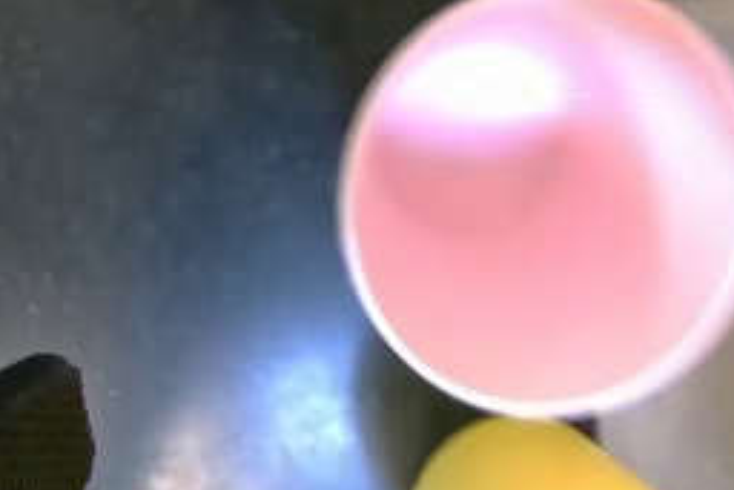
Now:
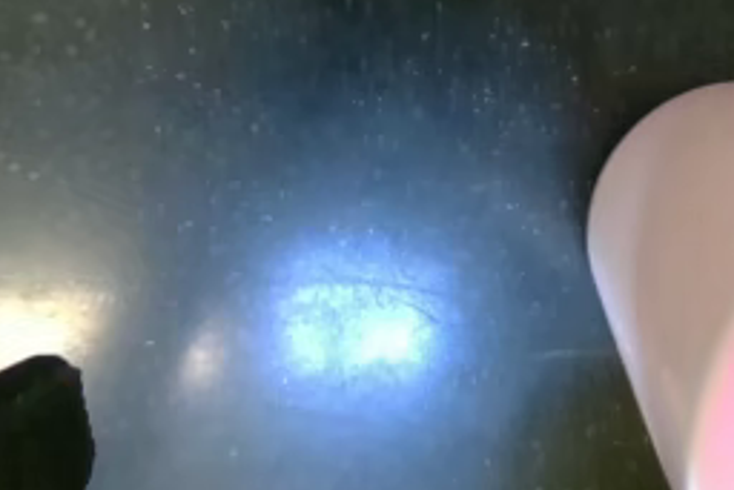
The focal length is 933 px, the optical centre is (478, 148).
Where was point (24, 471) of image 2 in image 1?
on the gripper
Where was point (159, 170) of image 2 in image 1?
[21, 167]
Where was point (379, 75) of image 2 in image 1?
[182, 72]
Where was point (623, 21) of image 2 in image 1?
[365, 6]
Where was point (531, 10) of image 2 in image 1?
[291, 7]
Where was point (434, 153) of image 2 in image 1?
[235, 126]
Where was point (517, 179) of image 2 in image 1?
[305, 138]
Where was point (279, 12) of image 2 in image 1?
[97, 35]
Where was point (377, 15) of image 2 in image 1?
[172, 27]
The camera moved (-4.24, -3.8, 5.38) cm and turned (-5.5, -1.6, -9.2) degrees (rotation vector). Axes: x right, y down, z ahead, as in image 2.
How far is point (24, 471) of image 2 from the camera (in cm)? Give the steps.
In image 1: it moves with the camera, so can't triangulate
Depth: about 8.8 cm
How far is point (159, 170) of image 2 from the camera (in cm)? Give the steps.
In image 1: (21, 167)
Lens distortion: small
Corrected for the turn = (21, 167) rotated by (5.5, 1.6, 9.2) degrees = (60, 7)
Shift in y = 7 - 170 = -163 px
Pixels from centre = 7 - 148 = -141 px
Depth = (focal length * move down - pixels from centre * move ahead) / shift = (933 * (-3.8) - (-141) * 5.38) / (-163) = (-3545.4 - (-758.58)) / (-163) = -2786.82 / (-163) = 17.1 cm
